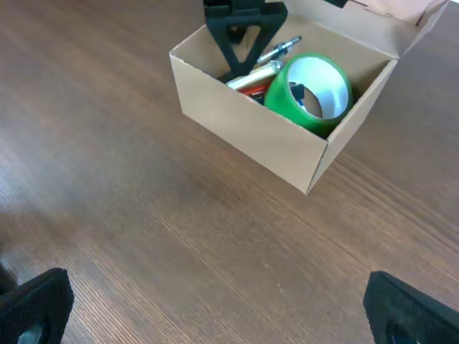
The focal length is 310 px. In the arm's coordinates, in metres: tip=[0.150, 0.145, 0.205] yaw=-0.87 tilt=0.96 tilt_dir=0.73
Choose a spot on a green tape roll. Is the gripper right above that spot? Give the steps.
Green tape roll: at (310, 70)
Where the gripper would land: (229, 329)
Error right in the image ≈ 0.100 m
Error up in the image ≈ 0.271 m
Image right, in the arm's axes = (cos(yaw), sin(yaw)) = (cos(-0.87), sin(-0.87)) = (0.645, -0.764)
Image up, in the arm's axes = (-sin(yaw), cos(yaw)) = (0.764, 0.645)
Move = error right × image right + error up × image up = 0.100 × (0.645, -0.764) + 0.271 × (0.764, 0.645) = (0.272, 0.098) m
Goal = tip + move = (0.150, 0.145) + (0.272, 0.098) = (0.422, 0.243) m
Distance to move = √(0.272² + 0.098²) = 0.289 m
Lined up (within 0.02 m)? 0.289 ≥ 0.02, so no
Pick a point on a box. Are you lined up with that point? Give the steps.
Box: at (365, 38)
Where the gripper would land: (229, 329)
Error right in the image ≈ 0.152 m
Error up in the image ≈ 0.273 m
Image right, in the arm's axes = (cos(yaw), sin(yaw)) = (cos(-0.87), sin(-0.87)) = (0.645, -0.764)
Image up, in the arm's axes = (-sin(yaw), cos(yaw)) = (0.764, 0.645)
Move = error right × image right + error up × image up = 0.152 × (0.645, -0.764) + 0.273 × (0.764, 0.645) = (0.307, 0.060) m
Goal = tip + move = (0.150, 0.145) + (0.307, 0.060) = (0.457, 0.205) m
Distance to move = √(0.307² + 0.060²) = 0.313 m
Lined up (within 0.02 m)? 0.313 ≥ 0.02, so no
